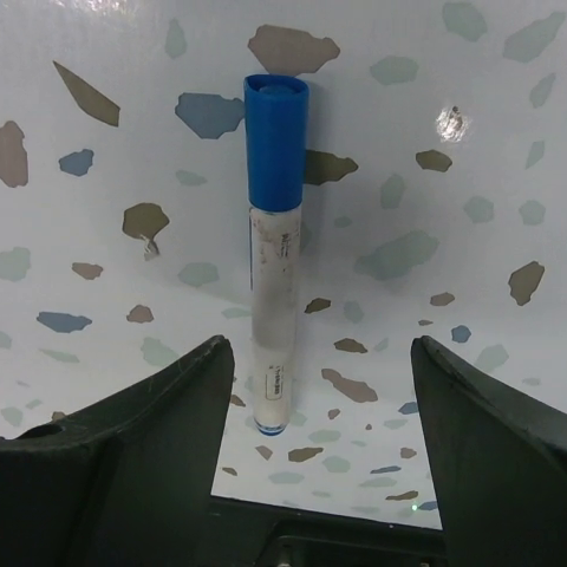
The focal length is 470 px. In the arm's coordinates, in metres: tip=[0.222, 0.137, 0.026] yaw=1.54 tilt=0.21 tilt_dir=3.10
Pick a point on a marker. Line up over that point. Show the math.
Marker: pixel (274, 97)
Going straight down, the gripper lands at: (320, 304)
Error right in the picture ≈ -0.010 m
Error up in the picture ≈ 0.077 m
Picture right, in the arm's axes = (cos(yaw), sin(yaw)) = (cos(1.54), sin(1.54)) = (0.031, 1.000)
Picture up, in the arm's axes = (-sin(yaw), cos(yaw)) = (-1.000, 0.031)
Move = error right × picture right + error up × picture up = -0.010 × (0.031, 1.000) + 0.077 × (-1.000, 0.031) = (-0.077, -0.008) m
New position = tip + move = (0.222, 0.137) + (-0.077, -0.008) = (0.145, 0.129) m
Length of the move = √((-0.077)² + (-0.008)²) = 0.077 m
Lined up before the move (within 0.02 m)? 0.077 ≥ 0.02, so no
